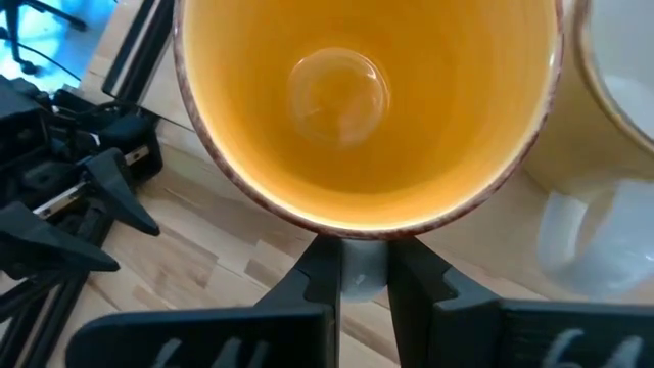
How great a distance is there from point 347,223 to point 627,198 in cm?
35.1

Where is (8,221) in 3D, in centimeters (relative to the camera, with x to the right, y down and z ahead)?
(-20.9, 2.4, 21.2)

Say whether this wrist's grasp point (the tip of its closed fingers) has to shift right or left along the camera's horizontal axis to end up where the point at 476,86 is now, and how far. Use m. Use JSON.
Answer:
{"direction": "right", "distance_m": 0.032}

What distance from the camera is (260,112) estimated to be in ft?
0.367

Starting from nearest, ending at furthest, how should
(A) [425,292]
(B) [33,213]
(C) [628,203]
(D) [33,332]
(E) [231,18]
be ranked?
(A) [425,292] < (E) [231,18] < (B) [33,213] < (C) [628,203] < (D) [33,332]

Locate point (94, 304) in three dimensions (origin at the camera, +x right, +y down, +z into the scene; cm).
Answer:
(-32.9, 16.6, 45.3)

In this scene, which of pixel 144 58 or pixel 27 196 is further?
pixel 144 58

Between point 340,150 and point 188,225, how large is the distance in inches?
13.83

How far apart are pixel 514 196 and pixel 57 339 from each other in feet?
2.037

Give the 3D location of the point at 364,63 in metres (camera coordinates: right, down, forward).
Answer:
(0.013, -0.050, 0.139)

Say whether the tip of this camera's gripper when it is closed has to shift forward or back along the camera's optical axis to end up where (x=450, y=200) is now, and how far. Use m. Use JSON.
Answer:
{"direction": "back", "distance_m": 0.036}

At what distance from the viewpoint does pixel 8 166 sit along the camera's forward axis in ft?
0.742

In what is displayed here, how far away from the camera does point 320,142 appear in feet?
0.475

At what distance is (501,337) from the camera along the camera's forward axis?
0.041 metres

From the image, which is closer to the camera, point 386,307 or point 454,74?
point 454,74

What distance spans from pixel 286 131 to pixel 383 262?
68mm

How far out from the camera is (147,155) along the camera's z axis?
1.042 ft

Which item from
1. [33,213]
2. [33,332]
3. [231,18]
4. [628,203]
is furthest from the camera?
[33,332]

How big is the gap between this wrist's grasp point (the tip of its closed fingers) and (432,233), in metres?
0.254

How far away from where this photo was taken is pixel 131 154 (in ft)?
0.979

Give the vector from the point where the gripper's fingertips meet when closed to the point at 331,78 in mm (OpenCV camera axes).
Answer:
(-11, -63, 31)

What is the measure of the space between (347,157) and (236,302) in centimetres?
32.0

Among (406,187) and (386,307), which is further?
(386,307)

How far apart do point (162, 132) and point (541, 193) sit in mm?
477

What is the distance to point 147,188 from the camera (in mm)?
460

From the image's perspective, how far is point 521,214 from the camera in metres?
0.323

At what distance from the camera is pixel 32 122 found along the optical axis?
0.774 feet
